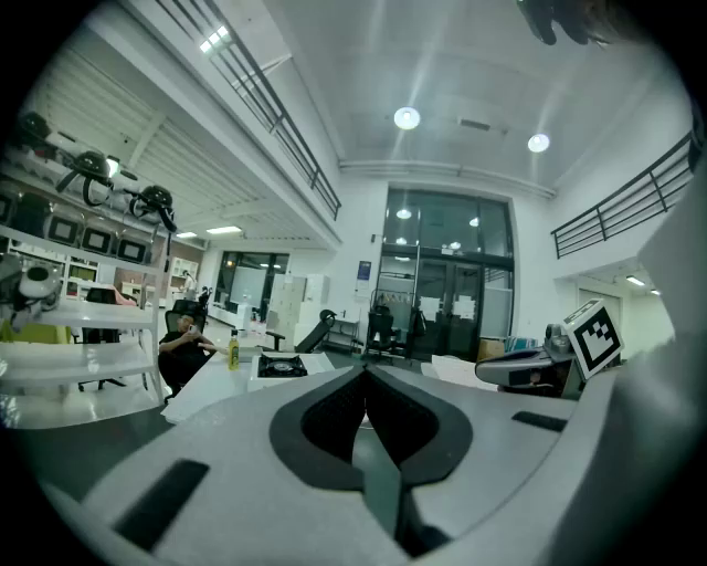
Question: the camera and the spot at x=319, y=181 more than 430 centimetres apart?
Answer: No.

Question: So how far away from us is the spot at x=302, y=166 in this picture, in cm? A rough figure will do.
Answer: About 245 centimetres.

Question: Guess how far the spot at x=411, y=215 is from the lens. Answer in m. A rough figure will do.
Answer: About 4.16 metres.

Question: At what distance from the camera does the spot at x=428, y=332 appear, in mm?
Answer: About 3621 millimetres.

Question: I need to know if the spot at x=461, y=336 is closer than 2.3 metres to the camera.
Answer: No.

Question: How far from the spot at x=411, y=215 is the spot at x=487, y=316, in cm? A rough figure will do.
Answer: About 321 centimetres.

